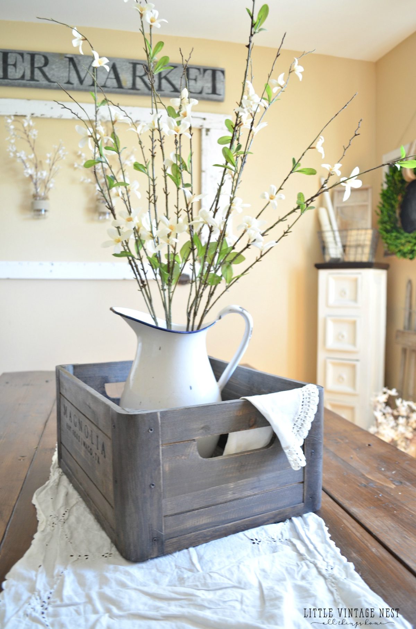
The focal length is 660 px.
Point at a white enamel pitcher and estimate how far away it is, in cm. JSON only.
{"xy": [175, 366], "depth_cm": 122.3}
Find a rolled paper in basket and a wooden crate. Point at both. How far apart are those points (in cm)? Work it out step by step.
Rolled paper in basket: pixel (327, 236), depth ≈ 303.3 cm
Wooden crate: pixel (171, 467), depth ≈ 112.6 cm
Difference across the image ≈ 87.7 cm
Depth difference = 303.3 - 112.6 = 190.7 cm
Distance = sqrt(difference across the image^2 + depth difference^2) = sqrt(87.7^2 + 190.7^2) = 209.9 cm
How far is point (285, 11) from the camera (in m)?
2.770
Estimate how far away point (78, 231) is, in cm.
297.1
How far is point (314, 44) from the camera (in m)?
3.104
